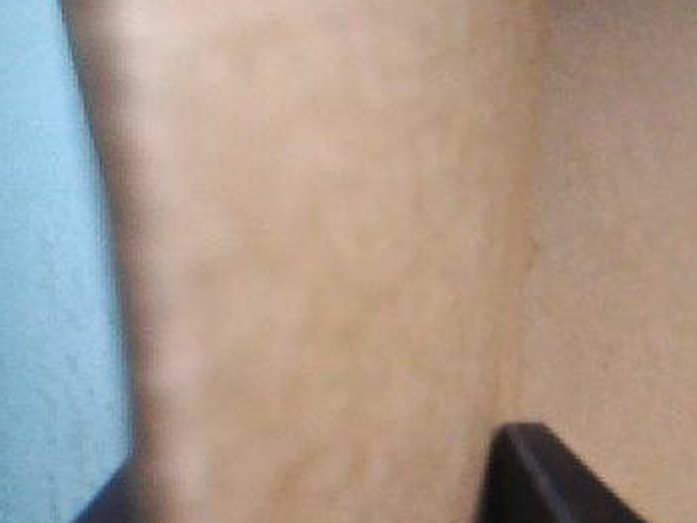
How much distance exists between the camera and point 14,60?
1.503ft

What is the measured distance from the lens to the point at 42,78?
1.495ft

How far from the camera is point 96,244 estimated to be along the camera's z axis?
417 mm

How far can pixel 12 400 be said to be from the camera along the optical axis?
14.89 inches

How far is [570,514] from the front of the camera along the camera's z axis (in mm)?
93

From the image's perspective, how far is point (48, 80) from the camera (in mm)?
456

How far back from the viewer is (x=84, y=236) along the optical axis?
0.419 m

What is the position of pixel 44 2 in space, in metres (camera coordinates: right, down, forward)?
(-0.147, -0.125, 0.477)

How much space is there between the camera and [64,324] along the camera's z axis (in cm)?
39.7

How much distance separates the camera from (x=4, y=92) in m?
0.449
